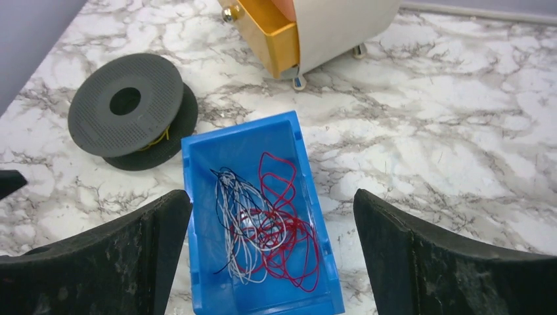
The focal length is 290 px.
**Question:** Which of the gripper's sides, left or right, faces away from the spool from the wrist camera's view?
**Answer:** right

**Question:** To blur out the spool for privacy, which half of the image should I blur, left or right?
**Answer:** left

